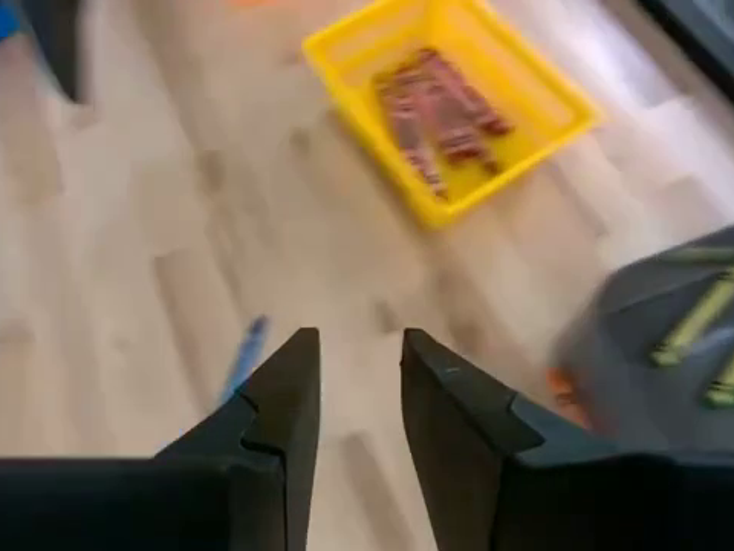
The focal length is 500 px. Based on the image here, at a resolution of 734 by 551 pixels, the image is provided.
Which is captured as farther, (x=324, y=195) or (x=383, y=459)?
(x=324, y=195)

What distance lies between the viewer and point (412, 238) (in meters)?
0.326

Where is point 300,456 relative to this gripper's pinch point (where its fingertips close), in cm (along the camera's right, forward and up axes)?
(-1.0, -4.1, -0.8)

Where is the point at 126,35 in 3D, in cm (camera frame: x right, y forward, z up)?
(-20.0, 39.3, 19.9)

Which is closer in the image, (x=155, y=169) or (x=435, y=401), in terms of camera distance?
(x=435, y=401)

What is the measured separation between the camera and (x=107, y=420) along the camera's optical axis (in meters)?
0.285

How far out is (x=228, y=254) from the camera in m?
0.323

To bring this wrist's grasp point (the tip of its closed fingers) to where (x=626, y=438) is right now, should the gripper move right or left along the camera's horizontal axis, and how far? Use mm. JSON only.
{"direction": "right", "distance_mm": 138}

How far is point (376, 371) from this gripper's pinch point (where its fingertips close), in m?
0.190

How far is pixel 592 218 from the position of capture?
13.00 inches

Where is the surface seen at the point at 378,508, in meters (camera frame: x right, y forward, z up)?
(0.006, 0.270, -0.126)

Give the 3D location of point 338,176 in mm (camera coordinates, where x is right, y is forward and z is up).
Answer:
(-20, 343, 68)

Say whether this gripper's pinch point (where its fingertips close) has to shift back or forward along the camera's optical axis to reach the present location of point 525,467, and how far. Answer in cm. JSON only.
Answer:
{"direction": "back", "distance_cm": 5.1}

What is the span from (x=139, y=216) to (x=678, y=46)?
405mm

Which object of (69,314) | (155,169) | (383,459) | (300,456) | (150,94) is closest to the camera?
(300,456)

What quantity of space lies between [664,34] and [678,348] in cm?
24.0

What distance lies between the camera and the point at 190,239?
0.327m

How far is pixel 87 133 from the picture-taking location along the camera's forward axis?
0.359 m

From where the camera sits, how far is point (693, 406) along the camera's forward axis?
0.285m

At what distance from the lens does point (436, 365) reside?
0.088m

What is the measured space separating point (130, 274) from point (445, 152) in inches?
8.87

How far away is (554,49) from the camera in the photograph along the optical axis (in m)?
0.379

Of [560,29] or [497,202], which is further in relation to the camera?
[560,29]

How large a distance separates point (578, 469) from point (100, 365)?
12.29 inches

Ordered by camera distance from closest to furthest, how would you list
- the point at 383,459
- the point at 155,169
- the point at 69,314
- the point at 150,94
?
1. the point at 383,459
2. the point at 69,314
3. the point at 155,169
4. the point at 150,94

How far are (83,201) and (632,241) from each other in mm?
370

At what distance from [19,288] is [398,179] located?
264mm
